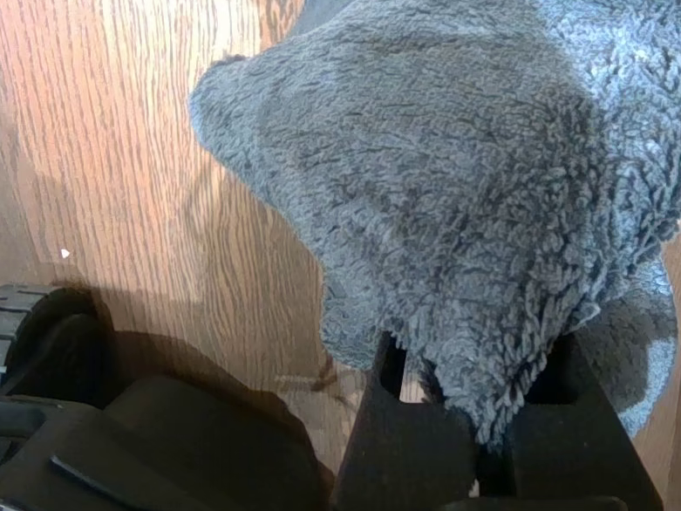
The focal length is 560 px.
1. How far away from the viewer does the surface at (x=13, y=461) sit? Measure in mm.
Roughly 344mm.
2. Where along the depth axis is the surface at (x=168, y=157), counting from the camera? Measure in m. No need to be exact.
Roughly 0.48m.
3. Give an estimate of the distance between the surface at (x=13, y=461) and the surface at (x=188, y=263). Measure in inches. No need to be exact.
Roughly 9in.
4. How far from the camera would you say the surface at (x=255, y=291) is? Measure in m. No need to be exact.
Roughly 0.53m.
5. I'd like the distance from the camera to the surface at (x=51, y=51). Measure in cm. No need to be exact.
Roughly 46cm.
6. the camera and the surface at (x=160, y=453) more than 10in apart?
Yes.
